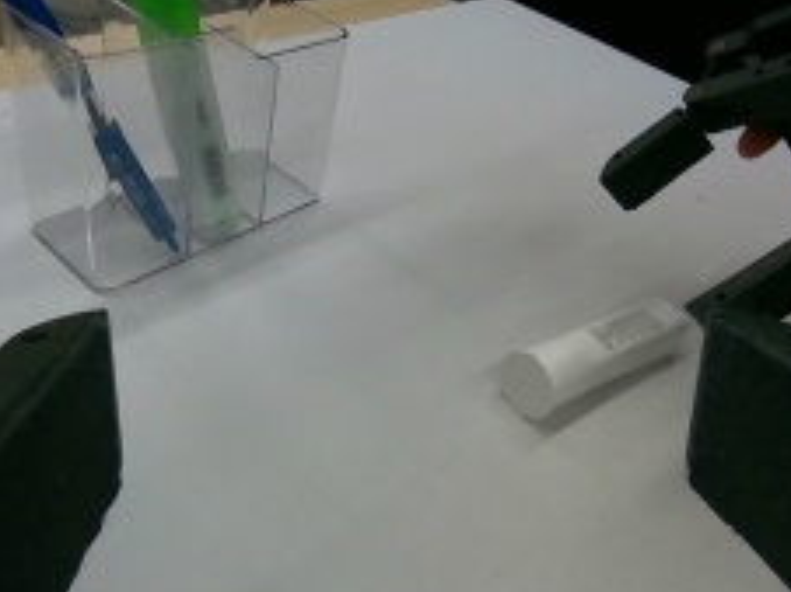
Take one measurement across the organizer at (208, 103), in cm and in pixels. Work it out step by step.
Physical size ≈ 13.1 cm
Edge pixels: (18, 144), (333, 100)
Size in pixels = √((333 - 18)² + (144 - 100)²) = 318 px
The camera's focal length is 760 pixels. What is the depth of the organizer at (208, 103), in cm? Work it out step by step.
Depth = focal length × physical size / size in pixels = 760 × 13.1 / 318 = 31.3 cm
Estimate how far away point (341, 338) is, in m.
0.307
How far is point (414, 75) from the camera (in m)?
0.513
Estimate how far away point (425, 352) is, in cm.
30.8
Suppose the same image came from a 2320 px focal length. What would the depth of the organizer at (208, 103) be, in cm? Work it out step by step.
Depth = focal length × physical size / size in pixels = 2320 × 13.1 / 318 = 95.6 cm
